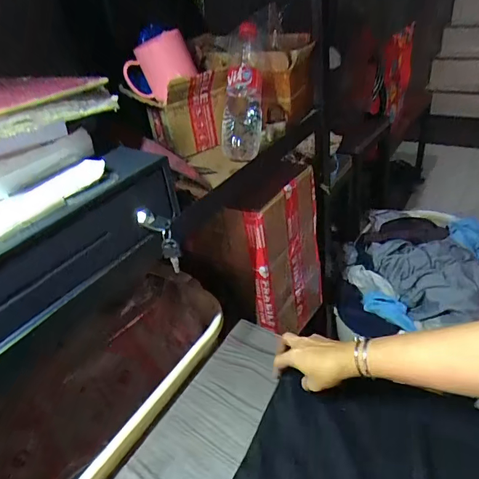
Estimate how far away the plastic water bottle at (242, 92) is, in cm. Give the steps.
Edge pixels: (243, 22), (243, 161)
Actual size ≈ 22.8 cm
Size in pixels = 161 - 22 = 139 px
Focal length ≈ 400 px
Depth = focal length * actual size / size in pixels = 400 * 22.8 / 139 = 65.6 cm
